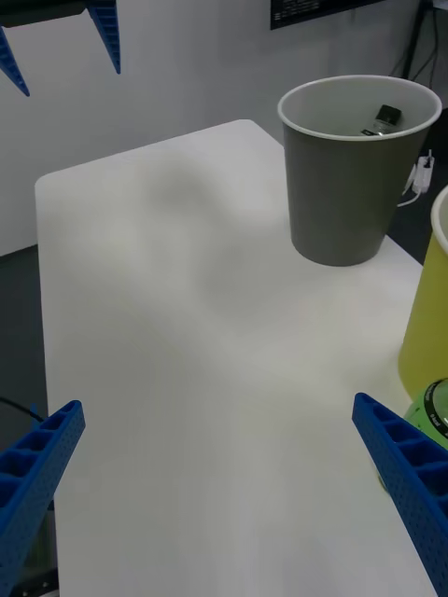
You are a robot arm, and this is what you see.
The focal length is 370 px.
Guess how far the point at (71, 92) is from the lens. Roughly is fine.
Around 60in.
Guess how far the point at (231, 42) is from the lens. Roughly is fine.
Around 65in.
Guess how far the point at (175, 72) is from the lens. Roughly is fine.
Around 64in.
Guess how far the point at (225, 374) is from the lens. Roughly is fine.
Around 20in.
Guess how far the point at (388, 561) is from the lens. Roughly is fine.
Around 13in.
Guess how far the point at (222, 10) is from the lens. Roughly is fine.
Around 61in.
